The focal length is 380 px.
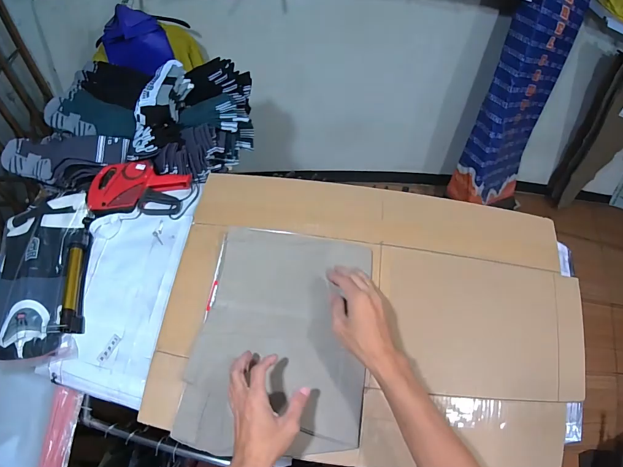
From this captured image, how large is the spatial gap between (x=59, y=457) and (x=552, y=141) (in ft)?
7.31

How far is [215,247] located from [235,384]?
10.74 inches

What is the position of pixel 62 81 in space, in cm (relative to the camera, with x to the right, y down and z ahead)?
(-121.9, -82.3, 148.8)

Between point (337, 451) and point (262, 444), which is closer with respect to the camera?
point (262, 444)

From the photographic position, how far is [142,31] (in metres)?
1.08

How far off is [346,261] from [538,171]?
1.62 m

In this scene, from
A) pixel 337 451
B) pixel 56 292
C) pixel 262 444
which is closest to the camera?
pixel 262 444

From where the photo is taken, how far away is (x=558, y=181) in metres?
1.76

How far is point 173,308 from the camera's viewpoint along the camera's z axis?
0.61 m

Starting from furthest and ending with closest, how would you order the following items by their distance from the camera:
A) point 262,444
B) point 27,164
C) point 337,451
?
point 27,164
point 337,451
point 262,444

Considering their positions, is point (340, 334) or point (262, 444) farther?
point (340, 334)

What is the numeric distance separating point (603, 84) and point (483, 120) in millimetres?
684

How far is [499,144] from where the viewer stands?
1.43 meters

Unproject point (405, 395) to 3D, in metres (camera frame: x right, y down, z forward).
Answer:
(0.123, 0.200, 0.433)

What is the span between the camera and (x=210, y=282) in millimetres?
629

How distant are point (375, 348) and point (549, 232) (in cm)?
48.6

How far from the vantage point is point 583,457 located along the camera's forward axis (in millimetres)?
1168

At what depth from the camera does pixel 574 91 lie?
1372 mm

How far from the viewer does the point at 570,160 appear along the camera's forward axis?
1.60 metres

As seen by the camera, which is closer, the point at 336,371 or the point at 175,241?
the point at 336,371

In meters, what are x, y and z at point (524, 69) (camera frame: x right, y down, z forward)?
(0.819, -0.651, 1.183)

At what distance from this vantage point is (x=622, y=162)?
5.193 feet

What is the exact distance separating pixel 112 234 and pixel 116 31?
82.1 centimetres
